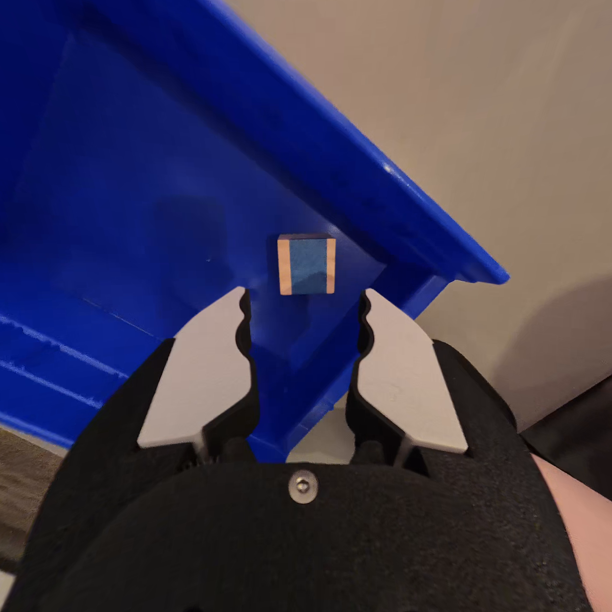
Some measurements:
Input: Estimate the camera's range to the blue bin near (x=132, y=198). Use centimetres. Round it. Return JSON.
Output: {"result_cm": 19}
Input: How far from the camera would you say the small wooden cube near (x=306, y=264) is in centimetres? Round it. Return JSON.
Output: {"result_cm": 18}
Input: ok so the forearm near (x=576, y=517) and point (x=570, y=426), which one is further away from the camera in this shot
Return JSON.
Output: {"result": "point (x=570, y=426)"}
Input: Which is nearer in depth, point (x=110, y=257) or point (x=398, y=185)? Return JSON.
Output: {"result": "point (x=398, y=185)"}
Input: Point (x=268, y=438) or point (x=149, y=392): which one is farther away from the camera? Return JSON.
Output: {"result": "point (x=268, y=438)"}
